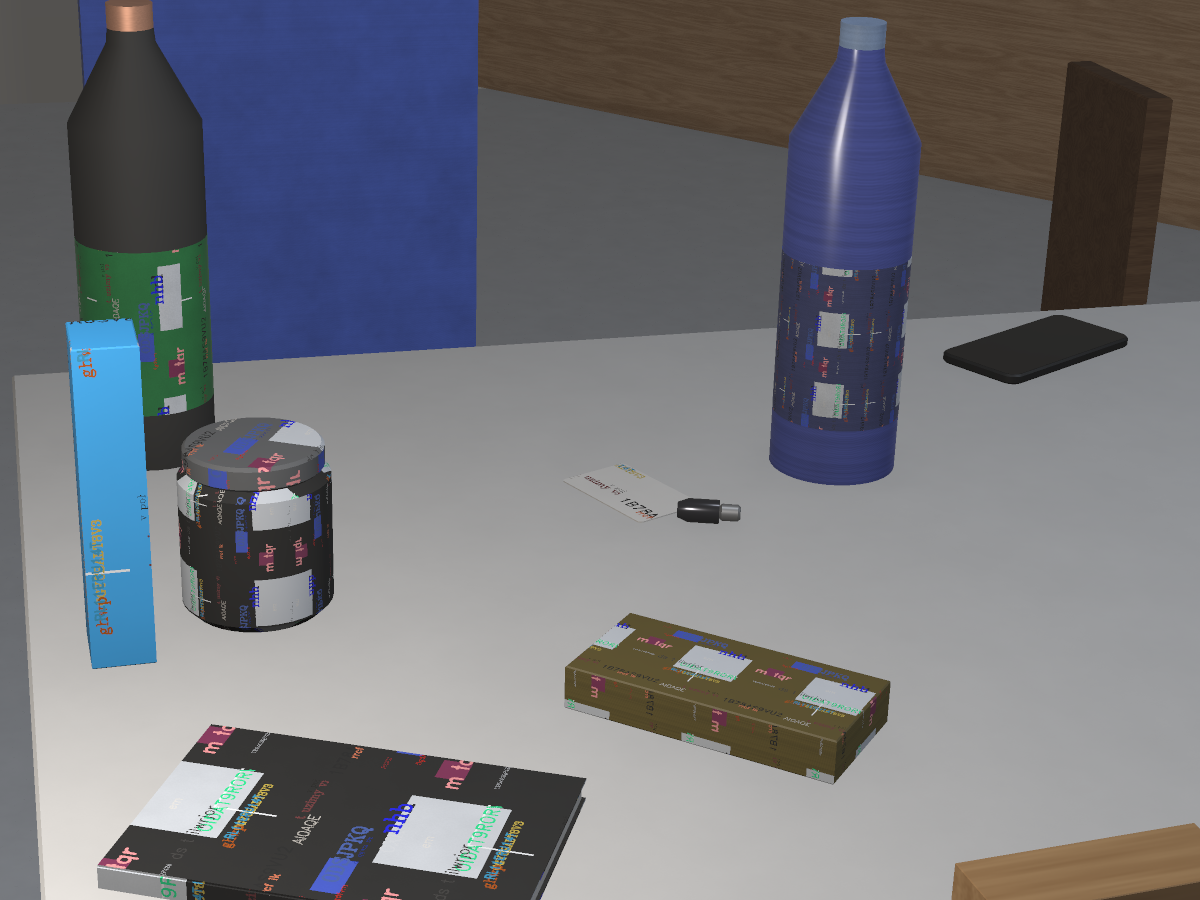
> Looking at this photo, what's the depth of the jar at pixel [255, 524]?
The jar at pixel [255, 524] lies at roughly 4.1 ft from the camera.
> distance from camera to the book at pixel [341, 825]?
The book at pixel [341, 825] appears at a camera distance of 3.5 ft.
> Which is at less depth: the box at pixel [112, 491] or the surface at [386, 14]?
Of the box at pixel [112, 491] and the surface at [386, 14], the shallower in depth is the box at pixel [112, 491].
> Please report the distance between the lens and the bottle at pixel [845, 270].
The bottle at pixel [845, 270] is at a depth of 4.7 ft.
> What's nearer the camera in this picture, the surface at [432, 466] or the surface at [1191, 314]?
Measured from the camera, the closer of the surface at [432, 466] and the surface at [1191, 314] is the surface at [432, 466].
> camera to the surface at [220, 847] distance pls
From the viewpoint of this photo, the surface at [220, 847] is 3.4 ft away.
